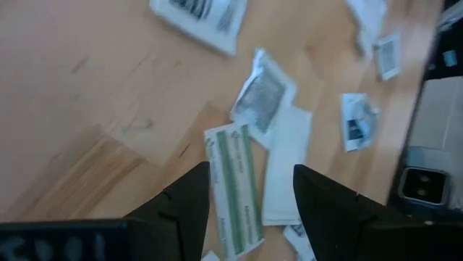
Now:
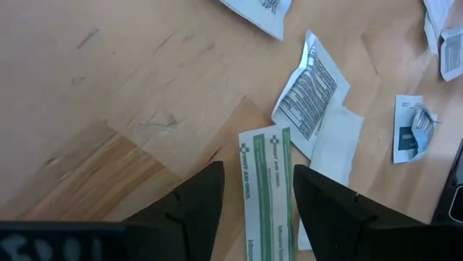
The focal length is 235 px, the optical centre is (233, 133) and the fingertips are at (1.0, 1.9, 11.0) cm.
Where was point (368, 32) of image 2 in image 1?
[310, 44]
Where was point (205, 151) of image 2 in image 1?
[178, 146]
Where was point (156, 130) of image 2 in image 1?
[137, 131]
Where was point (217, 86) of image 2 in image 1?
[184, 95]
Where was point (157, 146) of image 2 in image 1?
[138, 144]
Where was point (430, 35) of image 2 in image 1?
[365, 44]
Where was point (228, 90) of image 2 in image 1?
[193, 98]
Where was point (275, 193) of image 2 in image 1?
[239, 179]
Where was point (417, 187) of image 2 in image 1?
[370, 171]
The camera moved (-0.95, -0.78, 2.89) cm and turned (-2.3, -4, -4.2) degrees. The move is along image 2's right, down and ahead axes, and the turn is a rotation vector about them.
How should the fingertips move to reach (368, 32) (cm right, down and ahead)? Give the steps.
Match in image 1: (310, 44)
Lens distortion: small
With the camera's turn undone = (310, 44) rotated by (2.3, 4, 4.2) degrees = (337, 37)
Parallax in x = 337 - 368 = -31 px
Pixels from centre = 337 - 233 = 104 px
Depth = (focal length · move right - pixels from centre · move ahead) / parallax = (235 · (-0.95) - 104 · 2.89) / (-31) = (-223.25 - 300.56) / (-31) = -523.81 / (-31) = 16.9 cm
Right of the camera = (x - centre x) · depth / focal length = (368 - 233) · 16.9 / 235 = 9.7 cm
Down from the camera = (y - centre y) · depth / focal length = (32 - 133) · 16.9 / 235 = -7.3 cm
Offset = (right, down, depth) - fingertips = (9.7, -7.3, 16.9) - (1.0, 1.9, 11.0) = (8.7, -9.2, 5.9) cm
Between the fingers? no
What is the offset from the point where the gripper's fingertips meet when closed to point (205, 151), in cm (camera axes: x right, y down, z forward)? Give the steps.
Match in image 1: (178, 146)
Lens distortion: small
With the camera's turn undone = (178, 146) rotated by (2.3, 4, 4.2) degrees = (195, 133)
Parallax in y = 133 - 151 = -18 px
Pixels from centre = 133 - 133 = 0 px
Depth = (focal length · move down - pixels from centre · move ahead) / parallax = (235 · (-0.78) - 0 · 2.89) / (-18) = (-183.3 - 0) / (-18) = -183.3 / (-18) = 10.2 cm
Right of the camera = (x - centre x) · depth / focal length = (205 - 233) · 10.2 / 235 = -1.2 cm
Down from the camera = (y - centre y) · depth / focal length = (151 - 133) · 10.2 / 235 = 0.8 cm
Offset = (right, down, depth) - fingertips = (-1.2, 0.8, 10.2) - (1.0, 1.9, 11.0) = (-2.2, -1.1, -0.8) cm
Between the fingers? maybe
